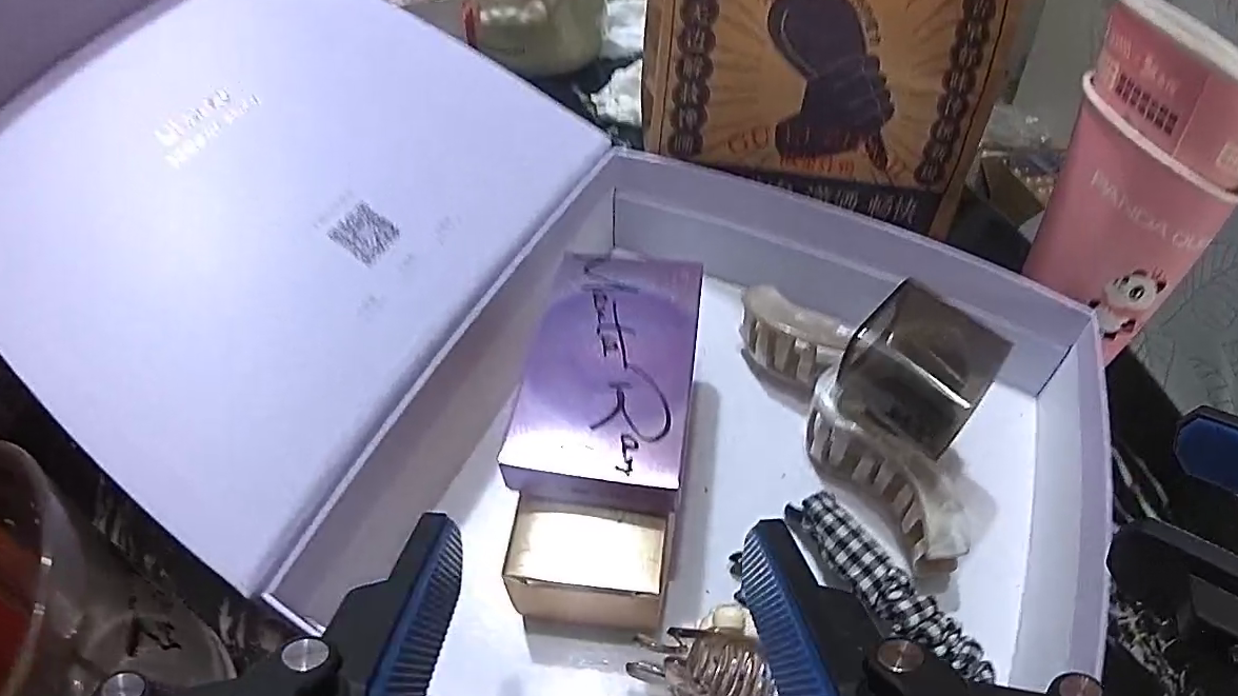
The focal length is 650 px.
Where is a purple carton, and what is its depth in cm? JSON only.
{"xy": [596, 431], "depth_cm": 17.7}
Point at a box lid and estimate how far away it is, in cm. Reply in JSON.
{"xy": [180, 164], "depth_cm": 18.4}
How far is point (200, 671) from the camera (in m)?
0.154
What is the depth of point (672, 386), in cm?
18.6
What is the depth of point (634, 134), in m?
0.373
